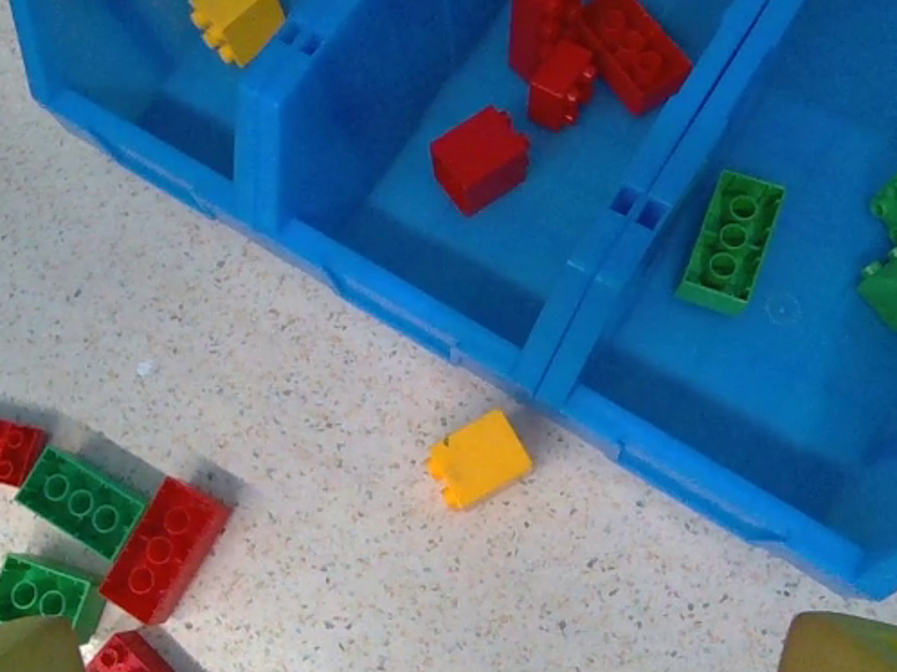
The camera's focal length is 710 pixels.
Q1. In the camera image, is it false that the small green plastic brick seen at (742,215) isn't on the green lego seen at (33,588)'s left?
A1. no

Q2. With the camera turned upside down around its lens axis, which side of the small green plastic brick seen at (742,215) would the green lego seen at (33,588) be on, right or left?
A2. right

